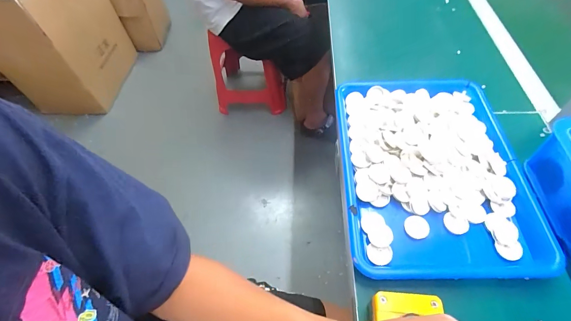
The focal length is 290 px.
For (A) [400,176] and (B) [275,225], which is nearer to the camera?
(A) [400,176]

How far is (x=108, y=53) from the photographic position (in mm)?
1574

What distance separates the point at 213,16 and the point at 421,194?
3.262ft

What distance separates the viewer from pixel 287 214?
1.198 meters

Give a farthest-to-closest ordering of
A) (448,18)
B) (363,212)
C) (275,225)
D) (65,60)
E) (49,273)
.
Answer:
(65,60) → (275,225) → (448,18) → (363,212) → (49,273)

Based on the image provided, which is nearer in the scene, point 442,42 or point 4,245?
point 4,245

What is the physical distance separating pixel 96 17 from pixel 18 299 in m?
1.704

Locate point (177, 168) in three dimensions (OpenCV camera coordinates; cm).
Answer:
(-75.4, 5.4, 210.4)

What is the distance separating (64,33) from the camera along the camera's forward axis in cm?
142.2

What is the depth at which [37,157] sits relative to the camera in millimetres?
209

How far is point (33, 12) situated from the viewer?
132.3 cm

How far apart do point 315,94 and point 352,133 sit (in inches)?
33.69

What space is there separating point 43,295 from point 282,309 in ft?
0.568

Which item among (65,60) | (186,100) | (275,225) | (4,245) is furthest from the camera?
(186,100)

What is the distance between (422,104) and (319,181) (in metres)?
0.754

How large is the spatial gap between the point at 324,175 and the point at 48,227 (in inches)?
41.46

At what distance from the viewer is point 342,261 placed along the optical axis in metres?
1.038

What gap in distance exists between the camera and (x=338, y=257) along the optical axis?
1050 mm

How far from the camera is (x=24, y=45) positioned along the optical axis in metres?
1.372

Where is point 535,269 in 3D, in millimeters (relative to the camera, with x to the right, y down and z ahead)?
(297, 129, 336)

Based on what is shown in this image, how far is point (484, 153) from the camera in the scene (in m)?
0.425

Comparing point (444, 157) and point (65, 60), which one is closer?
point (444, 157)

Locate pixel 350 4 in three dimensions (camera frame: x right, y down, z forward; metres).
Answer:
(0.212, -0.506, 0.949)
